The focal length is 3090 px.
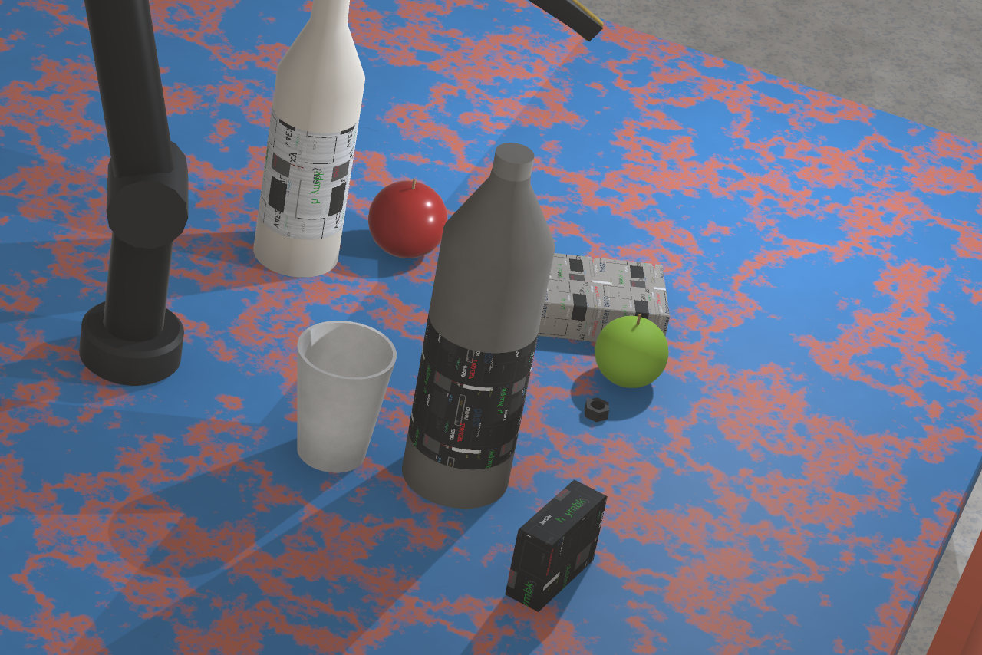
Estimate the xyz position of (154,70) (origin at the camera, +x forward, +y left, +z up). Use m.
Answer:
(2.414, 0.263, 0.201)

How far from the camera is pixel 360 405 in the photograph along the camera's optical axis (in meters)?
2.455

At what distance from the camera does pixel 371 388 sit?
244.8cm

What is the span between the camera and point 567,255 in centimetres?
275.2

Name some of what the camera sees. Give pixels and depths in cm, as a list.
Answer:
- nut (596,409): 261.0 cm
- cup (340,392): 244.1 cm

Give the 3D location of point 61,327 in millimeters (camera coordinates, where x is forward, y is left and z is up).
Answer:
(2606, 362, 0)

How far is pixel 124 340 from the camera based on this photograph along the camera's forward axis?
8.351ft

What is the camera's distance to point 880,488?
2598 millimetres

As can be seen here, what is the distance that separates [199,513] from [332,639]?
173 mm

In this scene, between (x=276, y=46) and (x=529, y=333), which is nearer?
(x=529, y=333)

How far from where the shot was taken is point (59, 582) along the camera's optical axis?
2337 millimetres

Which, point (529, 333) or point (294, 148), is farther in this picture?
point (294, 148)

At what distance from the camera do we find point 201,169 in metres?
2.843

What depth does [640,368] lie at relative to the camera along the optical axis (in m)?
2.628

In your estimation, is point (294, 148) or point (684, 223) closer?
point (294, 148)

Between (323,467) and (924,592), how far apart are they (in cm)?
50.0

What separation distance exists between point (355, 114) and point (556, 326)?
0.256m

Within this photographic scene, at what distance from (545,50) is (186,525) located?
883 millimetres
